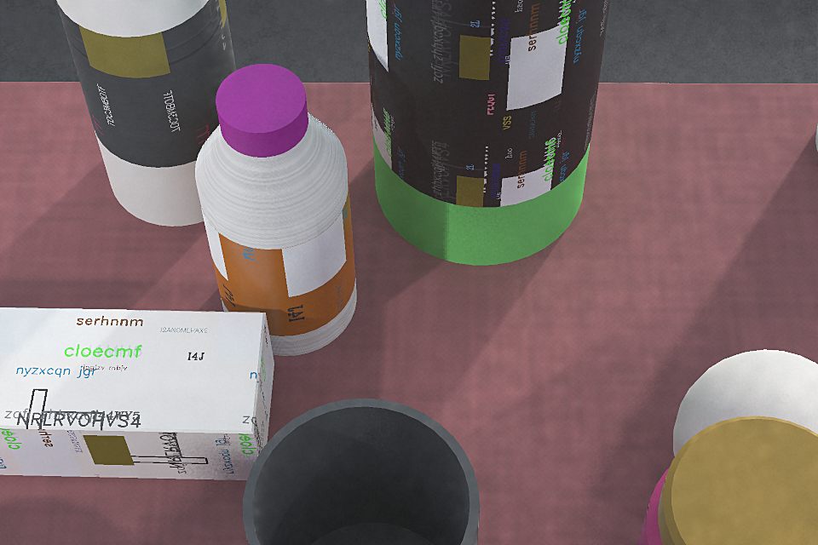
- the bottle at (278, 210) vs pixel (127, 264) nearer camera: The bottle at (278, 210).
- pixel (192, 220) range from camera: 24.5 in.
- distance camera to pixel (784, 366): 20.2 in.
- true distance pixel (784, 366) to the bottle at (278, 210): 7.1 in.
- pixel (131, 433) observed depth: 20.9 in.
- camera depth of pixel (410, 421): 18.6 in.
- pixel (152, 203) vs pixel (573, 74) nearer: Pixel (573, 74).
